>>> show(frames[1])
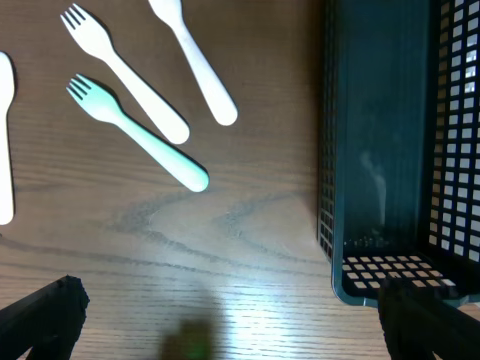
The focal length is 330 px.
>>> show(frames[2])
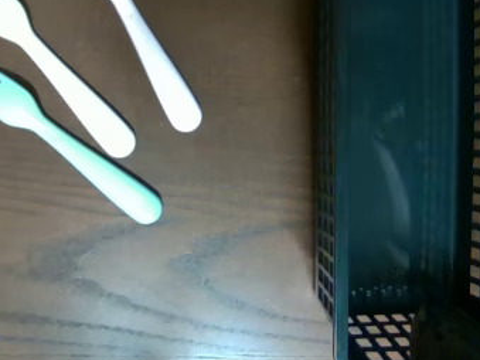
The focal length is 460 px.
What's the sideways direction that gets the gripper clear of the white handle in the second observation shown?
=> right
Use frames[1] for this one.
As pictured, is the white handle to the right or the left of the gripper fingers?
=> left
